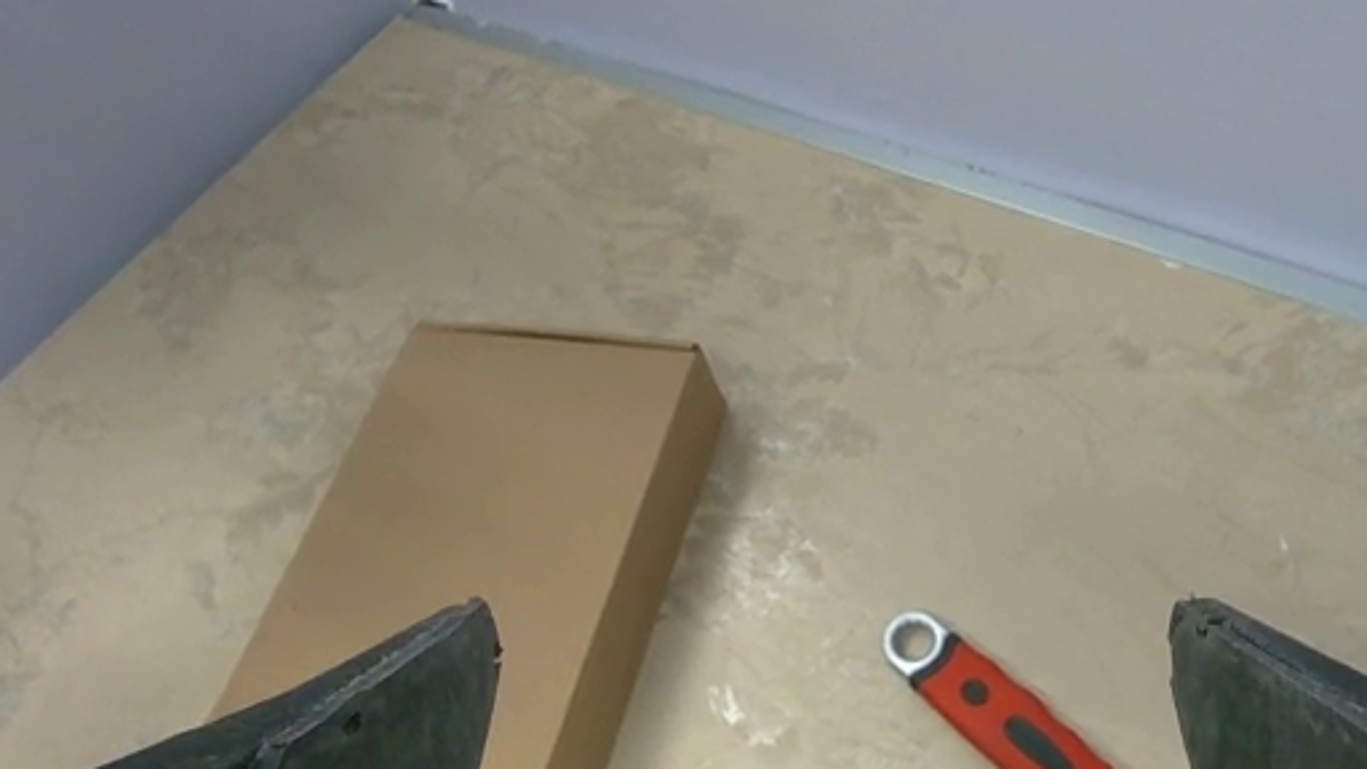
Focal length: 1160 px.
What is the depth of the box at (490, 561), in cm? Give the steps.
Physical size ≈ 19.3 cm
Opposite edges: (319, 504), (655, 617)
Size in pixels = √((655 − 319)² + (617 − 504)²) = 354 px
Depth = focal length × physical size / size in pixels = 1160 × 19.3 / 354 = 63.2 cm
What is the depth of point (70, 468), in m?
0.757
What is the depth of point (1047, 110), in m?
0.693
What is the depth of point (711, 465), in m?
0.659
